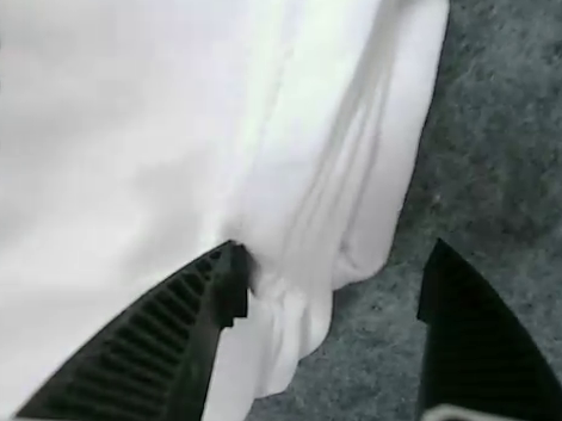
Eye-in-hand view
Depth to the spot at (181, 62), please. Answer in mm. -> 107 millimeters
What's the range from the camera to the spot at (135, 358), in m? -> 0.093 meters
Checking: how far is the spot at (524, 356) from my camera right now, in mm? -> 93 millimeters
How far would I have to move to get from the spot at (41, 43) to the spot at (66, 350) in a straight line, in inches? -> 3.0 inches
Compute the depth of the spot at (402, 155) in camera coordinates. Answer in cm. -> 11.3 centimeters
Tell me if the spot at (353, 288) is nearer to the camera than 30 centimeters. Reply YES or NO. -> YES
